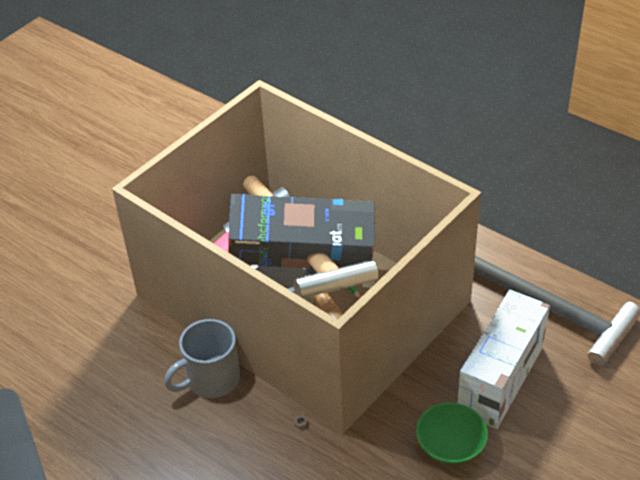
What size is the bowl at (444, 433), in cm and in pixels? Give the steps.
Physical span ~ 9.3 cm
Endpoints: (416, 433), (487, 433)
Apparent span = 487 - 416 = 71 px
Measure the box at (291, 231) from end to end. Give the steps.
Physical span ~ 19.3 cm
Endpoints: (229, 228), (374, 236)
Apparent span = sqrt((374 - 229)**2 + (236 - 228)**2) = 145 px
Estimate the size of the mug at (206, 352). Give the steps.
Physical span ~ 10.6 cm
Endpoints: (199, 395), (212, 319)
Apparent span = sqrt((212 - 199)**2 + (395 - 319)**2) = 77 px
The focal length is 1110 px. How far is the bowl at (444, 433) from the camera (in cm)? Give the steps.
Distance = focal length * physical span / apparent span = 1110 * 9.3 / 71 = 145.4 cm
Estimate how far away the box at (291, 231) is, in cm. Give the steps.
Distance = focal length * physical span / apparent span = 1110 * 19.3 / 145 = 147.7 cm
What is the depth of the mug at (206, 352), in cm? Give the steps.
Distance = focal length * physical span / apparent span = 1110 * 10.6 / 77 = 152.8 cm
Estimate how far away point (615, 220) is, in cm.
303.7
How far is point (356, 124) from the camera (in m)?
3.360
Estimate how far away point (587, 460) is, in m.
1.449
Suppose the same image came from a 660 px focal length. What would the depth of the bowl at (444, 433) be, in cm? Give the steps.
Distance = focal length * physical span / apparent span = 660 * 9.3 / 71 = 86.5 cm
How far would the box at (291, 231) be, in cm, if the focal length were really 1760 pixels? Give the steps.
Distance = focal length * physical span / apparent span = 1760 * 19.3 / 145 = 234.3 cm
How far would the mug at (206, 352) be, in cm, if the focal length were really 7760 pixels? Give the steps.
Distance = focal length * physical span / apparent span = 7760 * 10.6 / 77 = 1068.3 cm
